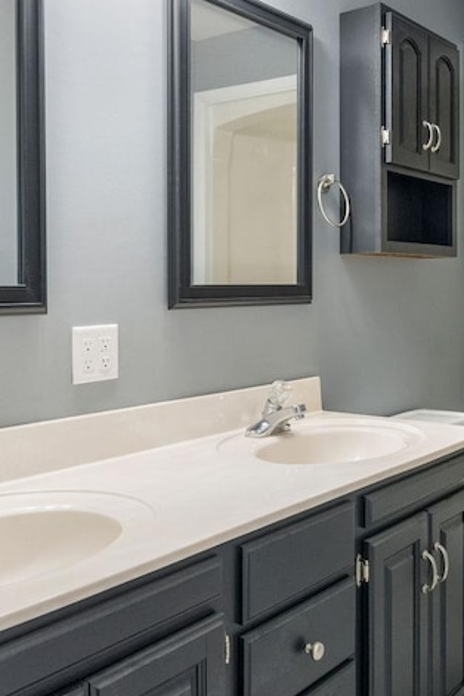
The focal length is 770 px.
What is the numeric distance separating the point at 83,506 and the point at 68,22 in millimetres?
989

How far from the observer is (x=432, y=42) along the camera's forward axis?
249 cm

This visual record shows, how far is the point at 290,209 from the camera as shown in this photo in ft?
7.32

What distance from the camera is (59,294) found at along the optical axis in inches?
64.9

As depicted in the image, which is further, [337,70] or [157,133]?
[337,70]

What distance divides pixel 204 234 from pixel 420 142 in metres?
0.91

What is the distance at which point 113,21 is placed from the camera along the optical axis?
172 centimetres

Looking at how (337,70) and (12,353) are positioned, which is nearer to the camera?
(12,353)

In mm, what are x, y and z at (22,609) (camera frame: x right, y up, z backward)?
(-242, -306, -929)

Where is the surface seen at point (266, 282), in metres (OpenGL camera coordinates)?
(0.10, 0.18, -2.15)

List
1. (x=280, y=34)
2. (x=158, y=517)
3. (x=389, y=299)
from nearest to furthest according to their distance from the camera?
(x=158, y=517)
(x=280, y=34)
(x=389, y=299)

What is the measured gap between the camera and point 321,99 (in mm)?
2342

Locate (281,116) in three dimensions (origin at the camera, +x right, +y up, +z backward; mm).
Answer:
(143, 659, -2191)

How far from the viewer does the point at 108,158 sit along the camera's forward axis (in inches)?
68.0

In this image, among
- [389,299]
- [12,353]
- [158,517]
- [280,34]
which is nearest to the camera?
[158,517]

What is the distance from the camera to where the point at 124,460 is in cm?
172

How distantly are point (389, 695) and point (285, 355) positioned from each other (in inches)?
37.6

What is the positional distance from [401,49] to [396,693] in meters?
1.81

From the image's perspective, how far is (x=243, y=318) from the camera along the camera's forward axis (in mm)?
2098

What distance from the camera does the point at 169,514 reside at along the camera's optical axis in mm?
1288

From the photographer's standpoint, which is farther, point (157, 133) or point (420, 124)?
point (420, 124)

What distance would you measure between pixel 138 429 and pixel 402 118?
1.29 m

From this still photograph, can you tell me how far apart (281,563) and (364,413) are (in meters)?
1.29
